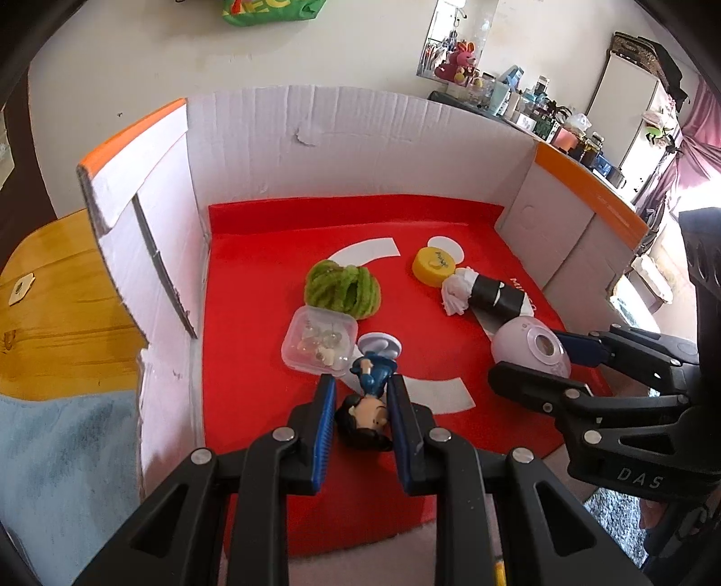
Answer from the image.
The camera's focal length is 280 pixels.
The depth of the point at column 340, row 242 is 19 cm.
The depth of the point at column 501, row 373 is 12 cm.
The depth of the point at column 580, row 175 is 14 cm.
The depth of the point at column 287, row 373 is 13 cm.
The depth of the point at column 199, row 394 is 11 cm.
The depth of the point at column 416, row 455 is 7 cm.
